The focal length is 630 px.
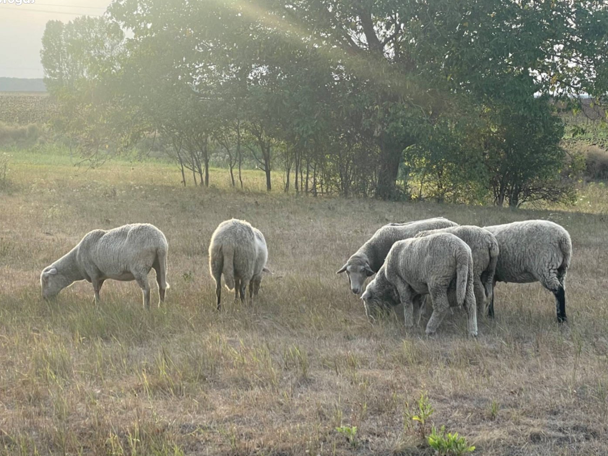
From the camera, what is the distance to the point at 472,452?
4232 mm

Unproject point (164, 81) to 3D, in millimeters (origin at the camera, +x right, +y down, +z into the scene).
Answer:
(-4931, -5171, 22198)

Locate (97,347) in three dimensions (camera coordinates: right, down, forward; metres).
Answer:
(-2.06, 1.20, 6.28)

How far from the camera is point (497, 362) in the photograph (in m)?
5.96

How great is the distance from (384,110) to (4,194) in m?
12.8

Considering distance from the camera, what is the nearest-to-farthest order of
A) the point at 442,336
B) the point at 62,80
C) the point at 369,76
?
the point at 442,336 < the point at 369,76 < the point at 62,80

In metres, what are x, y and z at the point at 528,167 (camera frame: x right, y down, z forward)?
(7.87, -2.13, 22.17)

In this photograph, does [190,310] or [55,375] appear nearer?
[55,375]

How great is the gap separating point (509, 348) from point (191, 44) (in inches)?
734

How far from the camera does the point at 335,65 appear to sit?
2086cm

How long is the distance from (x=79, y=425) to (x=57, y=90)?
22.8 metres

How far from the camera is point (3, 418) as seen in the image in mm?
4813

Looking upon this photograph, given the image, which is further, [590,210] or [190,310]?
[590,210]

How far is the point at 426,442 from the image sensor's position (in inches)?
171

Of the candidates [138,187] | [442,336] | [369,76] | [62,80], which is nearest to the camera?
[442,336]

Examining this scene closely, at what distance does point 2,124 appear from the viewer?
56.7 m

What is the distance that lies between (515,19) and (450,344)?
15.3m

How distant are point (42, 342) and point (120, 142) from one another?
18919 millimetres

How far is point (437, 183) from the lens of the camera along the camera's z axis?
75.8 feet

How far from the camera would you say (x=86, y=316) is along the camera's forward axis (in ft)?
24.3

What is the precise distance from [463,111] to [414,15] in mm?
3274

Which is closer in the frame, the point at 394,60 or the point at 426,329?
the point at 426,329

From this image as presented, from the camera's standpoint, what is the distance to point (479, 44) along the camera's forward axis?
60.4 feet
